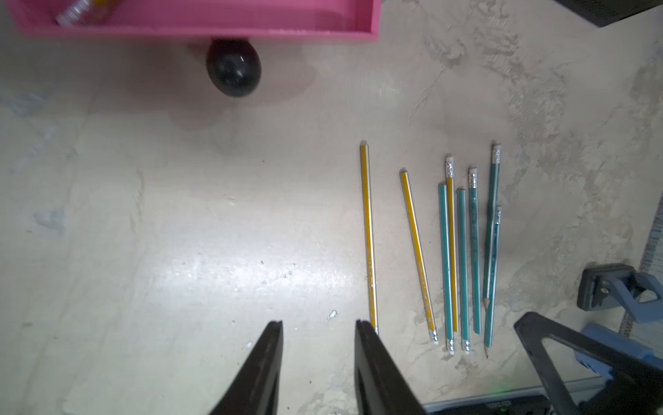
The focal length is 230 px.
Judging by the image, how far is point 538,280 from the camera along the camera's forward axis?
29.7cm

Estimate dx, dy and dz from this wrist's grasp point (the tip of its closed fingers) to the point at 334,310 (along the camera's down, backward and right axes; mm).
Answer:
(45, -126, 11)

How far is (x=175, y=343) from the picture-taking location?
0.186 m

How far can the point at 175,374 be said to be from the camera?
0.623 feet

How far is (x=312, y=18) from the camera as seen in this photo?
14.9 cm

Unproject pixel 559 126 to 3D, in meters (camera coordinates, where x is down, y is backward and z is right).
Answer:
(-0.082, -0.267, 0.274)

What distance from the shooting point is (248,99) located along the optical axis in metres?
0.175

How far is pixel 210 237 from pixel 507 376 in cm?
40.5

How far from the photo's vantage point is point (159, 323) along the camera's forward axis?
181mm

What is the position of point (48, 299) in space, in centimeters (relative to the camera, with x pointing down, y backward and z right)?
(6.3, -15.9, -18.8)

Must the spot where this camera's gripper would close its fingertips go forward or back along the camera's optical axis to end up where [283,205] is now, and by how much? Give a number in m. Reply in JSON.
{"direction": "forward", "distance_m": 0.098}

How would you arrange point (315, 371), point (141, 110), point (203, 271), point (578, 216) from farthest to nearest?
point (578, 216) > point (315, 371) > point (203, 271) > point (141, 110)

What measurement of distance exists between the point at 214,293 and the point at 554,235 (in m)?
0.396

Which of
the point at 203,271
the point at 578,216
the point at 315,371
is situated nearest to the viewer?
the point at 203,271

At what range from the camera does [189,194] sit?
0.569 ft

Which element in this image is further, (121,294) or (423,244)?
(423,244)

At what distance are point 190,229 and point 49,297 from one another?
98 millimetres

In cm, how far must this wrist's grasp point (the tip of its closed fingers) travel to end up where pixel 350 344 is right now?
16.2

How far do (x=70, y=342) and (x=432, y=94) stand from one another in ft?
1.129

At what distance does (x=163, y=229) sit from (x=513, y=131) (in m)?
0.345

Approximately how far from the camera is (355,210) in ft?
0.695

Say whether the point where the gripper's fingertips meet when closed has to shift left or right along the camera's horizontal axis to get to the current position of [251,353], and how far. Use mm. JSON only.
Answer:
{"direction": "left", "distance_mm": 23}

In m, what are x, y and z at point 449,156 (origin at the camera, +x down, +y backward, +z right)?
(-0.043, -0.231, 0.127)

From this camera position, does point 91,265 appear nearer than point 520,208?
Yes

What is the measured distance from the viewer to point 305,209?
0.199 m

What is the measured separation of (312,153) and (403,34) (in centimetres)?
12.5

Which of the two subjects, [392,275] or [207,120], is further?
[392,275]
